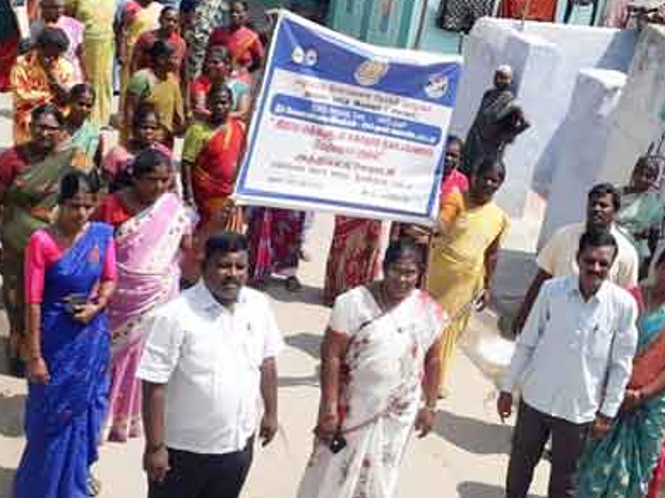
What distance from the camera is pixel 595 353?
5.08 metres

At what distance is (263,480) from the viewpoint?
5989 mm

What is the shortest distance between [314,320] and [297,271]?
87 cm

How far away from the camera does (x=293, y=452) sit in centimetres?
633

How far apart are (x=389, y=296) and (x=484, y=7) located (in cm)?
1086

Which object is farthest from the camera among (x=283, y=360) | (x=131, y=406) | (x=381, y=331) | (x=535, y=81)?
(x=535, y=81)

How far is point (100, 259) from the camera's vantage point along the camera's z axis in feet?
17.2

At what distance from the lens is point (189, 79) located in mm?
9646

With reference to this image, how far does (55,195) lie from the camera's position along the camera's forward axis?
6132 mm

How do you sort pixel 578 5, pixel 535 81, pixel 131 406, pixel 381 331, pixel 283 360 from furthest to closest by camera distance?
1. pixel 578 5
2. pixel 535 81
3. pixel 283 360
4. pixel 131 406
5. pixel 381 331

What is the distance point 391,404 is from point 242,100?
3559 millimetres

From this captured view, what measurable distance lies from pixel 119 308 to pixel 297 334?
7.55 feet

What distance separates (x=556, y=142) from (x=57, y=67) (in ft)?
18.6

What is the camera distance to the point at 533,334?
523 cm

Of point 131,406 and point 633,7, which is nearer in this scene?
point 131,406

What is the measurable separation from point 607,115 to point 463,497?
16.2 ft

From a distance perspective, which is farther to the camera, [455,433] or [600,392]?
[455,433]

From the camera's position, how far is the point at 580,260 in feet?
16.6

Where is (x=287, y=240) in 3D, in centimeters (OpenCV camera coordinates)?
(-33, -6, 852)

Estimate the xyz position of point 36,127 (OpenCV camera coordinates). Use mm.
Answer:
(-1508, -620, 6166)

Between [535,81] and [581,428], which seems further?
[535,81]

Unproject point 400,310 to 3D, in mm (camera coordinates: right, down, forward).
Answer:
(284, 259, 4837)

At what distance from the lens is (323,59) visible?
5.91m
